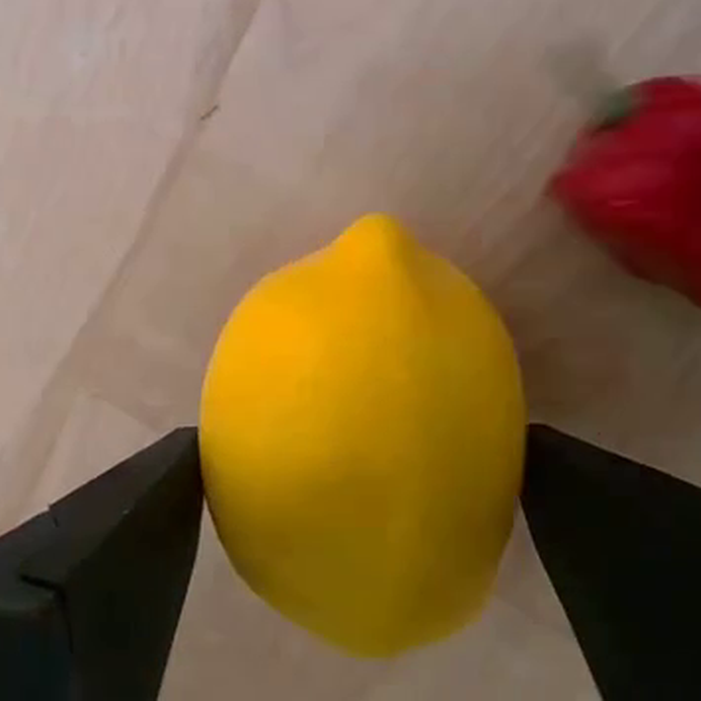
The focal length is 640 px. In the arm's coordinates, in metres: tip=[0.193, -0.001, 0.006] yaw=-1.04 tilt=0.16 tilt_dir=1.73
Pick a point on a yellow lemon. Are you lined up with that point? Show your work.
Yellow lemon: pixel (364, 435)
Where the gripper would land: (357, 464)
Offset right in the picture: about 0.002 m
Offset up in the picture: about 0.015 m
Picture right, in the arm's axes = (cos(yaw), sin(yaw)) = (cos(-1.04), sin(-1.04)) = (0.506, -0.862)
Picture up, in the arm's axes = (-sin(yaw), cos(yaw)) = (0.862, 0.506)
Move = offset right * picture right + offset up * picture up = 0.002 * (0.506, -0.862) + 0.015 * (0.862, 0.506) = (0.014, 0.006) m
New position = tip + move = (0.193, -0.001) + (0.014, 0.006) = (0.207, 0.005) m
Length of the move = sqrt(0.014^2 + 0.006^2) = 0.015 m
Lined up (within 0.02 m)? 0.015 < 0.02, so yes
